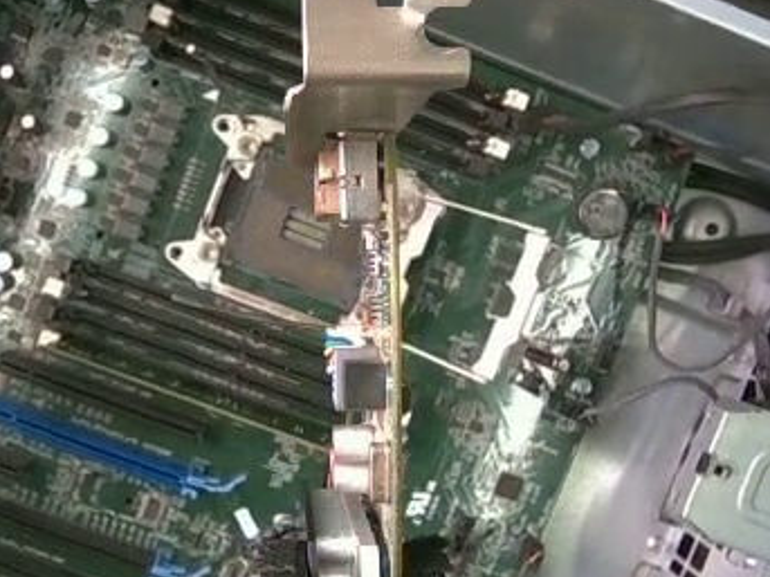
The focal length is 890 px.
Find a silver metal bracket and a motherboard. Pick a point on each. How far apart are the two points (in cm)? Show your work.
Silver metal bracket: at (371, 59), depth ≈ 13.1 cm
Motherboard: at (115, 394), depth ≈ 36.7 cm
Difference across the image ≈ 11.4 cm
Depth difference = 36.7 - 13.1 = 23.6 cm
Distance = sqrt(difference across the image^2 + depth difference^2) = sqrt(11.4^2 + 23.6^2) = 26.2 cm
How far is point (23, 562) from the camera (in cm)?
37.4
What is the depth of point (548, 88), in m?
0.362
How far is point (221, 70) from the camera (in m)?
0.361
